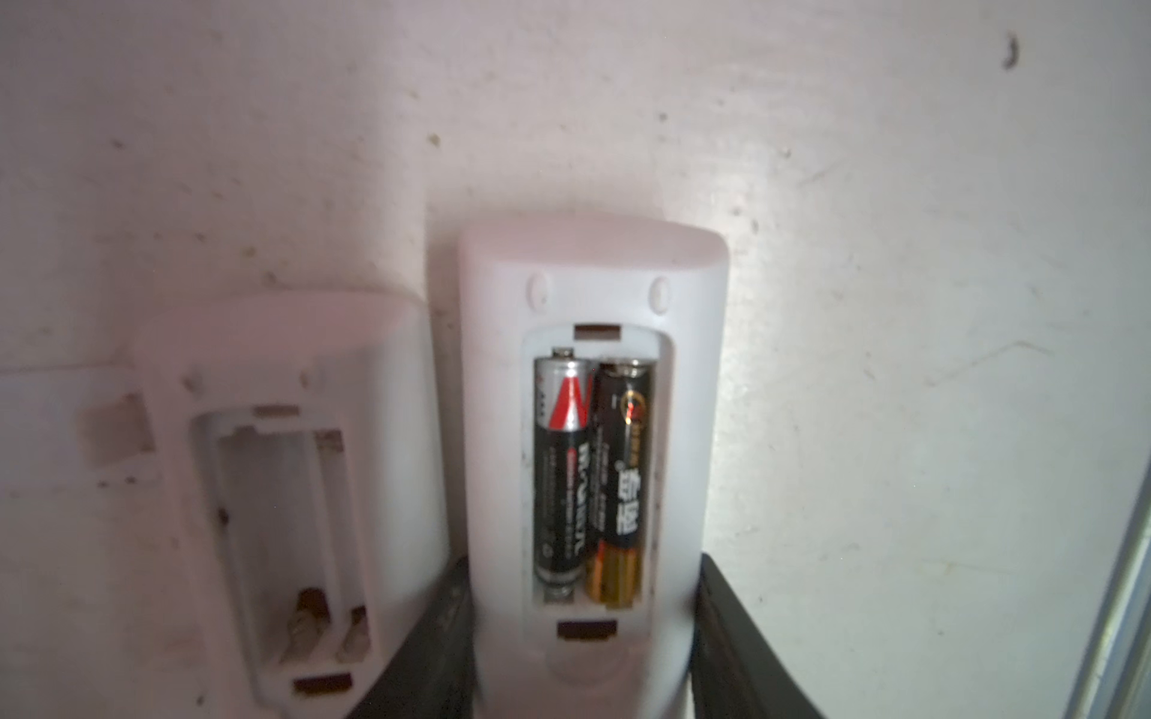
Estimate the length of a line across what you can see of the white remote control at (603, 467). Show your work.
Actual size ≈ 4.7 cm
Edge pixels: (466, 467), (708, 467)
Size in pixels = 708 - 466 = 242 px
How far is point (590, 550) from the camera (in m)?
0.082
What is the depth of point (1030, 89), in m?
0.094
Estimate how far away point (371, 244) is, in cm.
8.7
